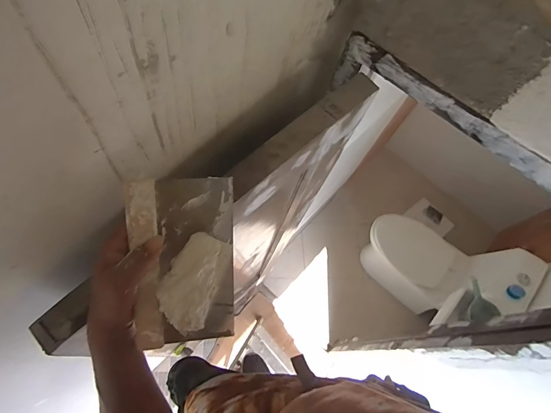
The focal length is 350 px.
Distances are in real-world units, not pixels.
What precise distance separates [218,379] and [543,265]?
2168 millimetres

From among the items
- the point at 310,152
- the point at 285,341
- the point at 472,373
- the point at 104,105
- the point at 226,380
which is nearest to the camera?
the point at 104,105

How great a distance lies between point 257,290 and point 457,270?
1400 mm

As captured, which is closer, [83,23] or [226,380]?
[83,23]

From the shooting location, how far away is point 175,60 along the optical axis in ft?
1.143

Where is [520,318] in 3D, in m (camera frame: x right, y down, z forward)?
(0.623, 0.292, 0.980)

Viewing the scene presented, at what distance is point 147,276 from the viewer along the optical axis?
371 mm

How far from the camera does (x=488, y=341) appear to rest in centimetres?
104.5

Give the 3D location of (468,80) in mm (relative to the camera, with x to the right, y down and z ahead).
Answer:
(265, -175, 525)

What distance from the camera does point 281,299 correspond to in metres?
2.759

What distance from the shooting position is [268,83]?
563 millimetres

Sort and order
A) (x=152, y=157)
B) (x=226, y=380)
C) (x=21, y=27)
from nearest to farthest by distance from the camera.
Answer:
1. (x=21, y=27)
2. (x=152, y=157)
3. (x=226, y=380)

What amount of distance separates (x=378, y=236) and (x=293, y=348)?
1041 mm

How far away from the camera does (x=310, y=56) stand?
612 millimetres

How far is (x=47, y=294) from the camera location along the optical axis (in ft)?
1.499

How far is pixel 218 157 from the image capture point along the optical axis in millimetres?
598

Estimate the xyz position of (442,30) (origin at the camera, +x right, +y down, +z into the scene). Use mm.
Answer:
(219, -234, 499)

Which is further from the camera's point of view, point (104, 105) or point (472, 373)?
point (472, 373)

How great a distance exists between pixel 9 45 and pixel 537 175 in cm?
65.3

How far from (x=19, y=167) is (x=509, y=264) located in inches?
101.35

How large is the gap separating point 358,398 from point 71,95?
0.414 metres

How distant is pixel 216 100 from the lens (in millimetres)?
467

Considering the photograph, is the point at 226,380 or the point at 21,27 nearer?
the point at 21,27
